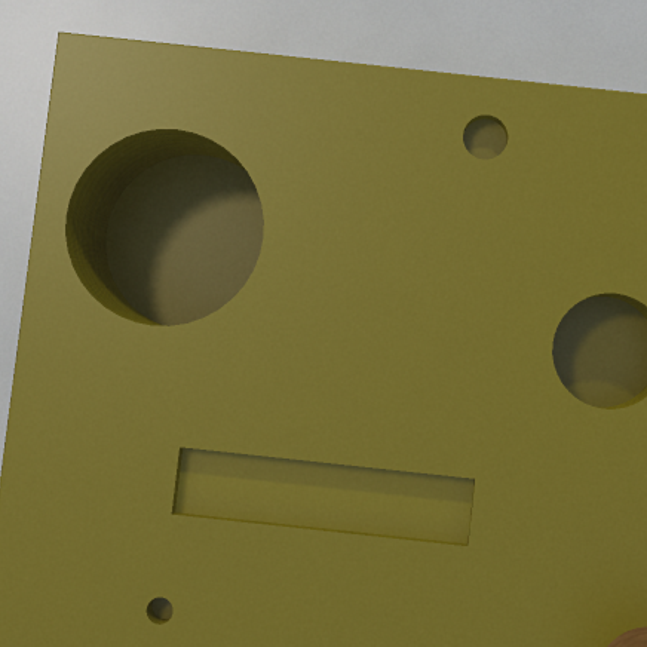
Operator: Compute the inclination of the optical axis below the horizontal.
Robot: 84°.
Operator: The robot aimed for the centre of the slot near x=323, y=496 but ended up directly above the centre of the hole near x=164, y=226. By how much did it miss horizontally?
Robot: 7.4 centimetres.
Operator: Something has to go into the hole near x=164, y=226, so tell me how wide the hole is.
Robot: 4.7 centimetres.
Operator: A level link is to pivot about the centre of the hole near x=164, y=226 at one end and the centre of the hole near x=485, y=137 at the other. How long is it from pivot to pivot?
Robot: 8.0 centimetres.
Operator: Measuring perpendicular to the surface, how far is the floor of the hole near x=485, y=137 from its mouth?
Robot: 0.5 centimetres.
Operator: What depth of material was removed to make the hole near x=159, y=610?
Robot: 0.6 centimetres.
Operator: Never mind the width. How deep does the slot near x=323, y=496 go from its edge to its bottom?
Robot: 0.4 centimetres.
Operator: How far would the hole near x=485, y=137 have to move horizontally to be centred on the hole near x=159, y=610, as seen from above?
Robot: 13.6 centimetres.
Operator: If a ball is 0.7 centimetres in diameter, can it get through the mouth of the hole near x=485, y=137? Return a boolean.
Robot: True
